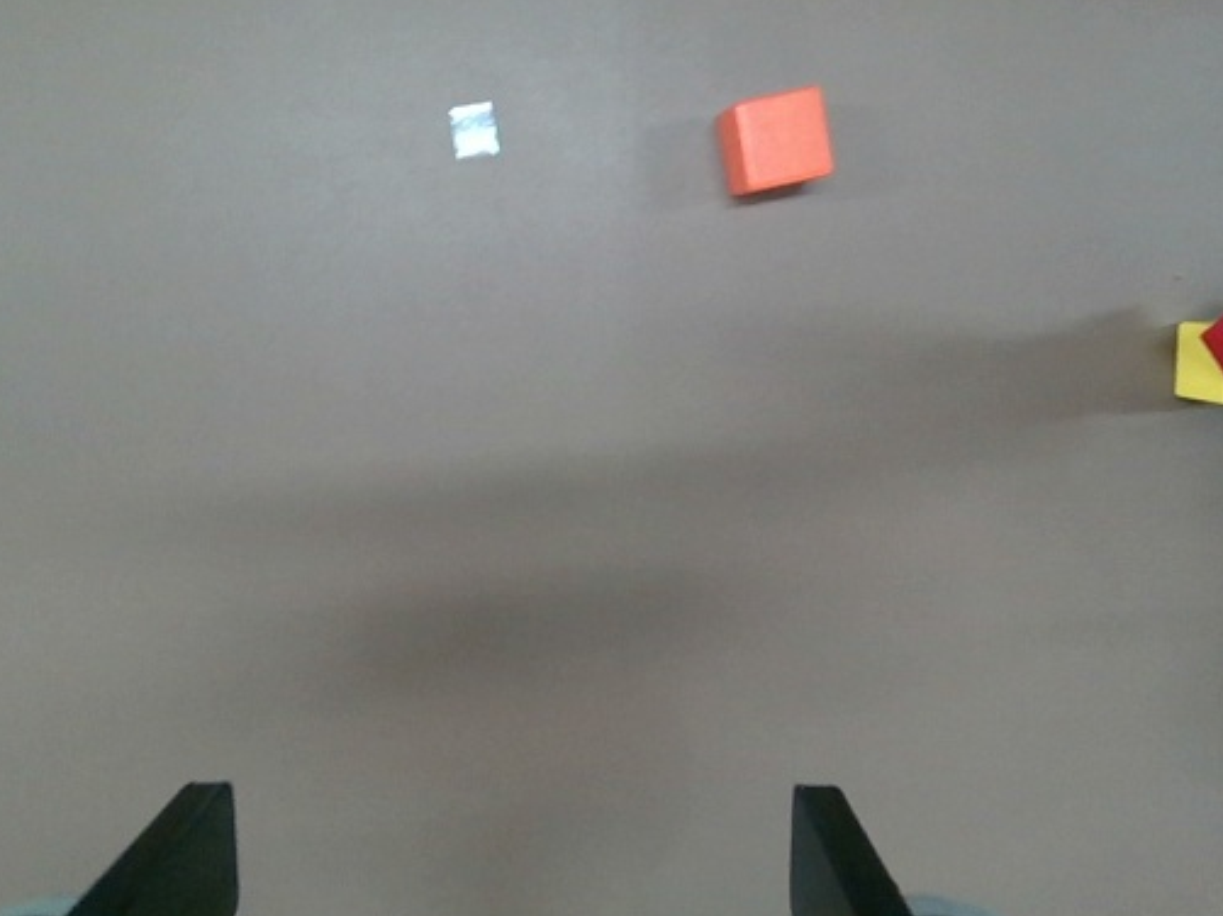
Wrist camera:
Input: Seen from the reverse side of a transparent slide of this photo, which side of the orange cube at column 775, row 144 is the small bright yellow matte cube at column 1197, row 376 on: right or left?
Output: Left.
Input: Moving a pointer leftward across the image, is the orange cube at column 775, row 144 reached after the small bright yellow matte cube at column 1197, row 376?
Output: Yes.
